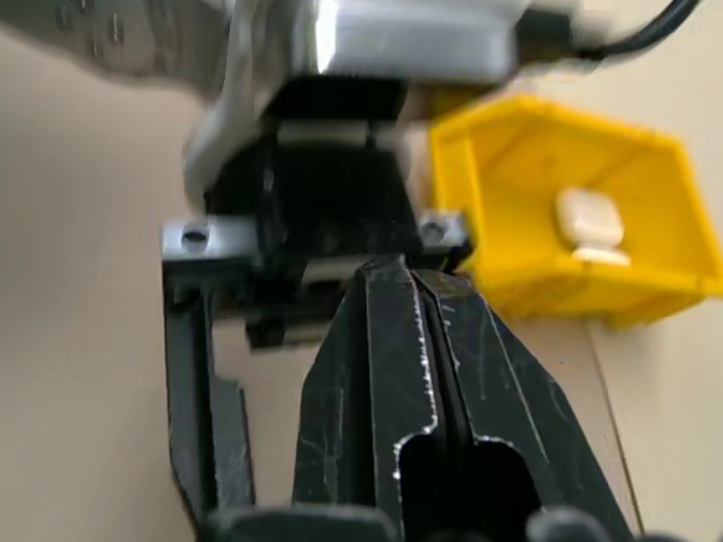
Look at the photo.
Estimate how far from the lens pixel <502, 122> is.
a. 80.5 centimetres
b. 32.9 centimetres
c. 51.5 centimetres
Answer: b
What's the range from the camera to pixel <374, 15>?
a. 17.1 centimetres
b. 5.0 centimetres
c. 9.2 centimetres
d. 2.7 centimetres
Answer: c
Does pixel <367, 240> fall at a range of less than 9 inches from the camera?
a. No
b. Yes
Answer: b
